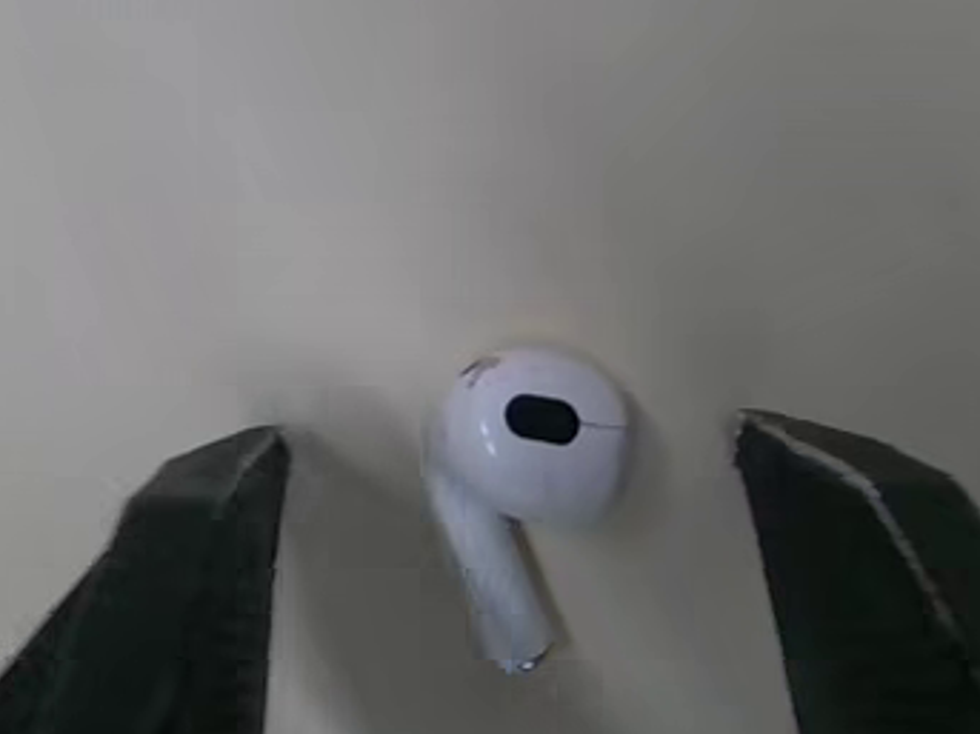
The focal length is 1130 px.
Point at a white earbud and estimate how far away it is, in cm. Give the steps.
Location: (530, 432)
Edge pixels: (468, 592), (570, 356)
Size in the image = √((570 - 468)² + (592 - 356)²) = 257 px
True size ≈ 2.4 cm
Distance from the camera = focal length × true size / size in the image = 1130 × 2.4 / 257 = 10.6 cm
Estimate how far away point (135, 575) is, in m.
0.07
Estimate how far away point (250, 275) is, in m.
0.10
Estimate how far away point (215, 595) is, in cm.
7.4
